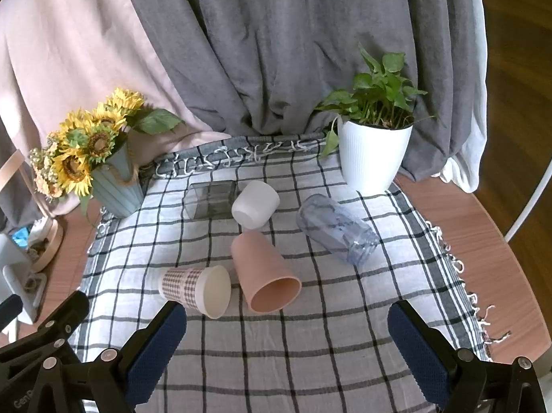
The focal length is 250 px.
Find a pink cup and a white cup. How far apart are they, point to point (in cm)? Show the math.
Pink cup: pixel (262, 261), depth ≈ 31.2 cm
White cup: pixel (257, 203), depth ≈ 40.1 cm
Difference across the image ≈ 8.5 cm
Depth difference = 40.1 - 31.2 = 8.9 cm
Total distance = sqrt(difference across the image^2 + depth difference^2) = sqrt(8.5^2 + 8.9^2) = 12.3 cm
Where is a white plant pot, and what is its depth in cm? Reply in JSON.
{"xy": [373, 153], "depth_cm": 38.9}
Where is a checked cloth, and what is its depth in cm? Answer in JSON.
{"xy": [313, 380], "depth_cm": 26.8}
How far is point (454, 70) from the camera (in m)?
0.300
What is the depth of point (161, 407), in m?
0.242
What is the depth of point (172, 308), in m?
0.095
